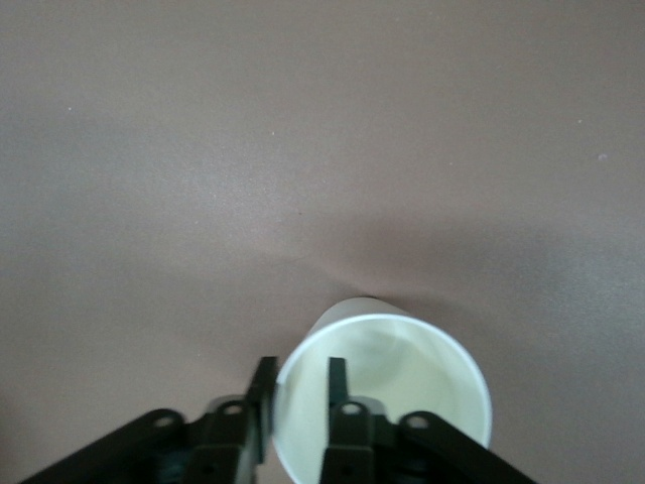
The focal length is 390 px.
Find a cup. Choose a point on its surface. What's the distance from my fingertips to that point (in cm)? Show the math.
Where the fingertips would meet: pixel (301, 394), depth ≈ 16.4 cm
Cup: pixel (404, 363), depth ≈ 20.2 cm
Ahead = object depth - fingertip depth = 20.2 - 16.4 = 3.8 cm
Right of the fingertips ≈ 5.1 cm
Down from the fingertips ≈ -0.2 cm
Total distance = √(ahead² + right² + down²) = √(3.8² + 5.1² + (-0.2)²) = 6.4 cm
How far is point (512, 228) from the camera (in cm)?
21.3
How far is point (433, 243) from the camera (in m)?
0.217
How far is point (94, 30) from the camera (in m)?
0.226
